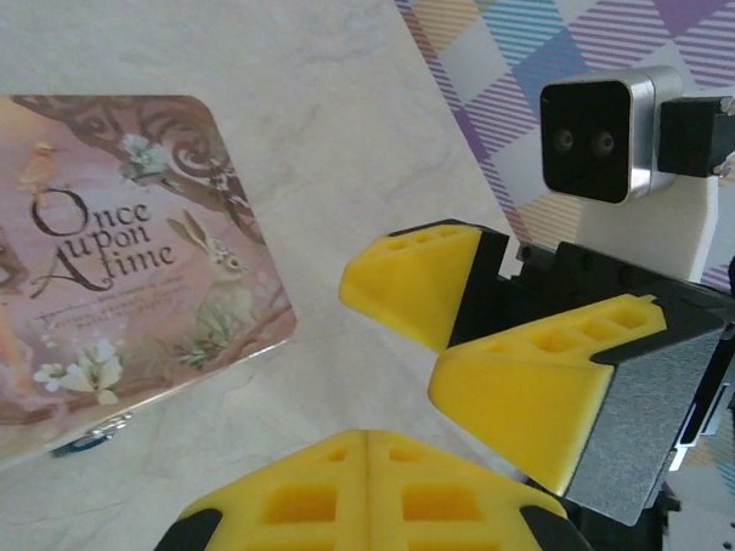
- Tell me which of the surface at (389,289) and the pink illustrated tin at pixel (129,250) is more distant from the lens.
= pink illustrated tin at pixel (129,250)
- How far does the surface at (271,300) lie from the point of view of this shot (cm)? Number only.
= 30.6
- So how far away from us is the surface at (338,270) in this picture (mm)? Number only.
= 459
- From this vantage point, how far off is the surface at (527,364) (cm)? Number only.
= 10.9
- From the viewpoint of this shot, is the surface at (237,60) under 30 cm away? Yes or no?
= No
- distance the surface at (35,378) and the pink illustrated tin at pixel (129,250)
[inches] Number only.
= 3.1
